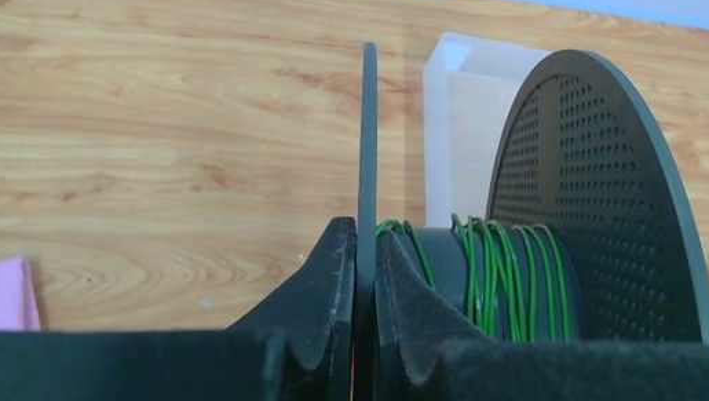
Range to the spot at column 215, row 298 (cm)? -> 46.5 centimetres.
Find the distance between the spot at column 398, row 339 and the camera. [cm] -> 8.0 centimetres.
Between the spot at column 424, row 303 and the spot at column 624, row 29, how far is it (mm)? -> 699 millimetres.
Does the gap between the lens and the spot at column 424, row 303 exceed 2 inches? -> Yes.
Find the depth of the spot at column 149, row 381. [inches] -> 1.3 inches.
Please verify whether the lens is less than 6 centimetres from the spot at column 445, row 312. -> No.
